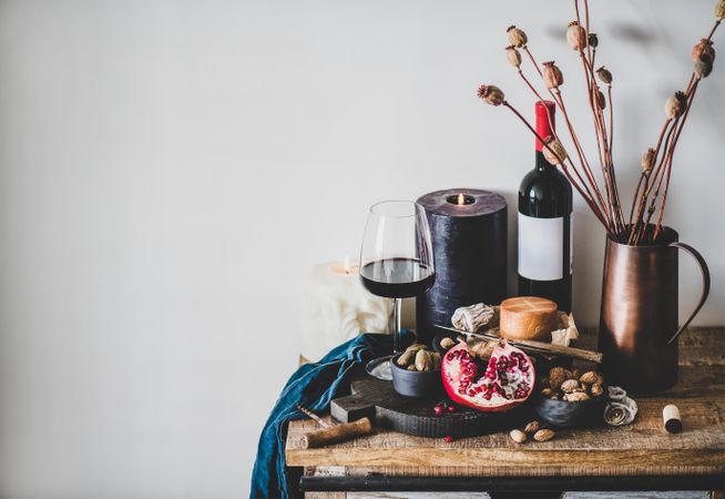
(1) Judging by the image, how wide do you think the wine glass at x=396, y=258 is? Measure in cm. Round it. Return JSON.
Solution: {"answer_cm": 9}
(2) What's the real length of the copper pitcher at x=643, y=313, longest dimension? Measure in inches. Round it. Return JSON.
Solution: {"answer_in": 8}
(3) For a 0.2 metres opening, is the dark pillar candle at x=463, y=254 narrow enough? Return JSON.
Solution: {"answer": true}
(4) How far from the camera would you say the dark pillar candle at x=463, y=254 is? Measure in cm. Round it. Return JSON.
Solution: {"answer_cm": 185}
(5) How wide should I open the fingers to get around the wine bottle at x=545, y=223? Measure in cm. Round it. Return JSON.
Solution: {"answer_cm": 7}
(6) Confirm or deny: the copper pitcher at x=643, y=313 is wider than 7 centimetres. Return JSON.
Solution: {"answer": true}
